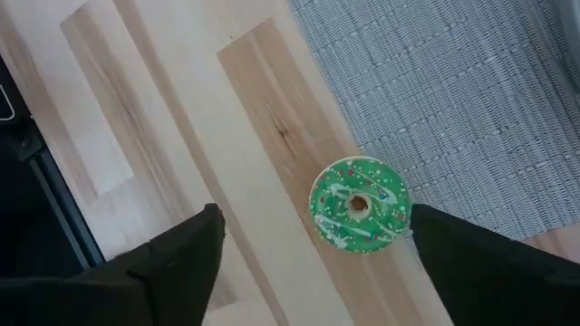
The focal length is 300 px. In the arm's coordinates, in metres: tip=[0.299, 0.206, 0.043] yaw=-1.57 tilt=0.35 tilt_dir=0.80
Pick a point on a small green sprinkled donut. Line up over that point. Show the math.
Small green sprinkled donut: at (357, 206)
Going straight down, the gripper lands at: (330, 195)
Offset right in the picture ≈ 0.012 m
Offset up in the picture ≈ -0.006 m
Picture right, in the arm's axes = (cos(yaw), sin(yaw)) = (cos(-1.57), sin(-1.57)) = (0.001, -1.000)
Picture up, in the arm's axes = (-sin(yaw), cos(yaw)) = (1.000, 0.001)
Move = offset right · picture right + offset up · picture up = 0.012 · (0.001, -1.000) + (-0.006) · (1.000, 0.001) = (-0.006, -0.012) m
Target = tip + move = (0.299, 0.206) + (-0.006, -0.012) = (0.293, 0.194) m
Length of the move = √((-0.006)² + (-0.012)²) = 0.013 m
Lined up already (within 0.02 m)? 0.013 < 0.02, so yes
